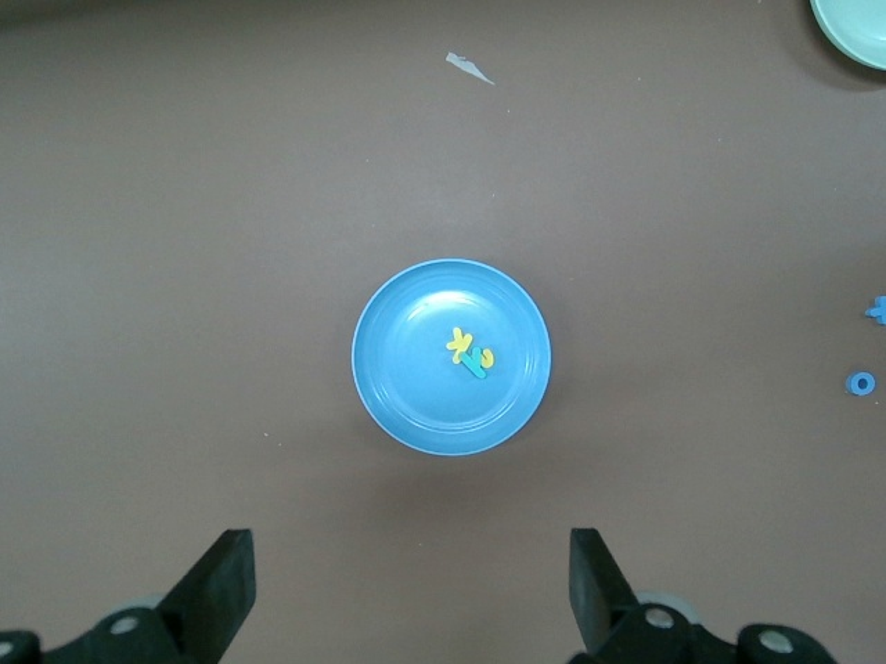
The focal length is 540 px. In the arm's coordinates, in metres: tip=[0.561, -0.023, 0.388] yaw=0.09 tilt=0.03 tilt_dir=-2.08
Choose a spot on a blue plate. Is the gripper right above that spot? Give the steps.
Blue plate: at (417, 375)
Where the gripper would land: (443, 356)
Error right in the image ≈ -0.028 m
Error up in the image ≈ -0.019 m
Image right, in the arm's axes = (cos(yaw), sin(yaw)) = (cos(0.09), sin(0.09)) = (0.996, 0.090)
Image up, in the arm's axes = (-sin(yaw), cos(yaw)) = (-0.090, 0.996)
Move = error right × image right + error up × image up = -0.028 × (0.996, 0.090) + (-0.019) × (-0.090, 0.996) = (-0.026, -0.021) m
New position = tip + move = (0.561, -0.023) + (-0.026, -0.021) = (0.535, -0.044) m
Length of the move = √((-0.026)² + (-0.021)²) = 0.033 m
Lined up (within 0.02 m)? 0.033 ≥ 0.02, so no
